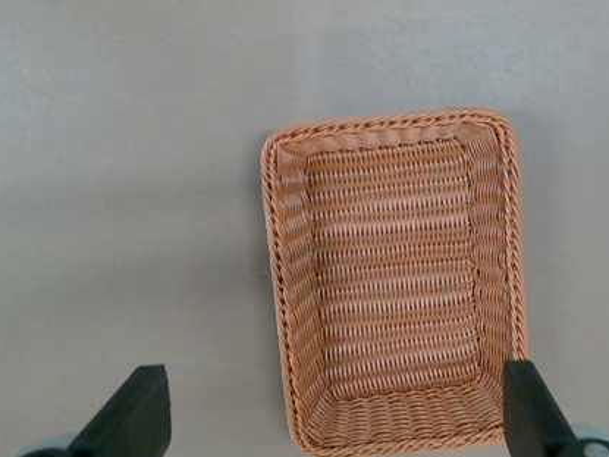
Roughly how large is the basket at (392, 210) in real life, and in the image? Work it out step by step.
Real size: about 33.1 cm
Opposite edges: (385, 116), (415, 450)
Size in pixels = sqrt((415 - 385)^2 + (450 - 116)^2) = 335 px
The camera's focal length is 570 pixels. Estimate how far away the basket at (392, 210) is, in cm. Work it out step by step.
Depth = focal length * real size / size in pixels = 570 * 33.1 / 335 = 56.3 cm
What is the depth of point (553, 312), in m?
0.618
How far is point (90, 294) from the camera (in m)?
0.603
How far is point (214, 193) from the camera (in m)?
0.597
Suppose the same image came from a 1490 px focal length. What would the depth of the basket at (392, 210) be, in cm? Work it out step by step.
Depth = focal length * real size / size in pixels = 1490 * 33.1 / 335 = 147.2 cm
